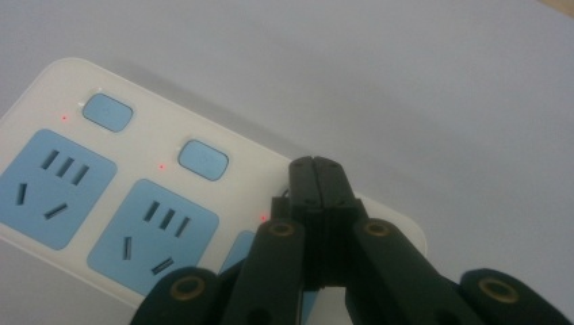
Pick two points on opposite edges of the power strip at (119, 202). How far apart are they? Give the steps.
Actual size ≈ 7.0 cm
Opposite edges: (82, 279), (169, 101)
Size in pixels = √((169 - 82)² + (279 - 101)²) = 198 px
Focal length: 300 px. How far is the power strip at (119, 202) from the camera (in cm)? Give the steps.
Distance = focal length · actual size / size in pixels = 300 · 7.0 / 198 = 10.6 cm
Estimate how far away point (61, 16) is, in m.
0.154
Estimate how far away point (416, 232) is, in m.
0.101
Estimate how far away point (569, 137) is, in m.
0.166
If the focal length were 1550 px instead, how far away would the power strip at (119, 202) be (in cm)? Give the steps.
Distance = focal length · actual size / size in pixels = 1550 · 7.0 / 198 = 54.8 cm
